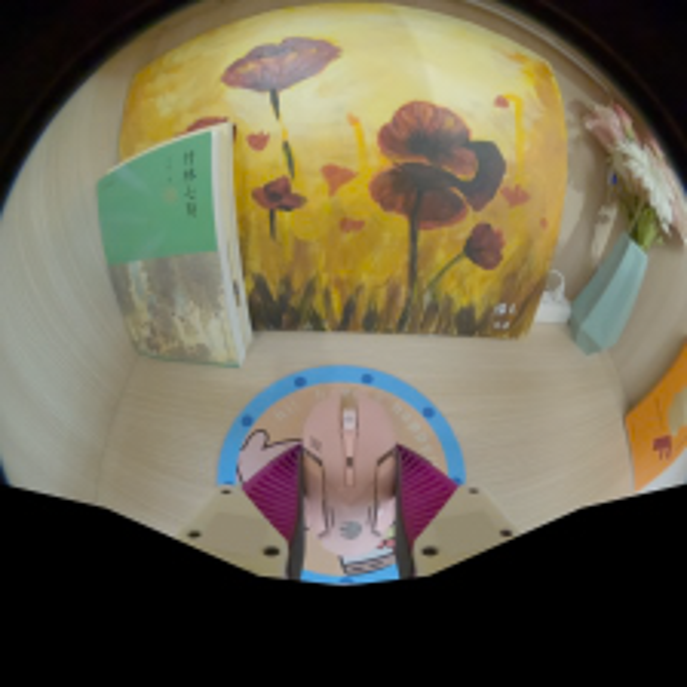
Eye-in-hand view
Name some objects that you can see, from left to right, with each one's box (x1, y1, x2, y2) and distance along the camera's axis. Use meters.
green book: [98, 123, 251, 365], 0.185 m
white power adapter: [534, 270, 570, 322], 0.304 m

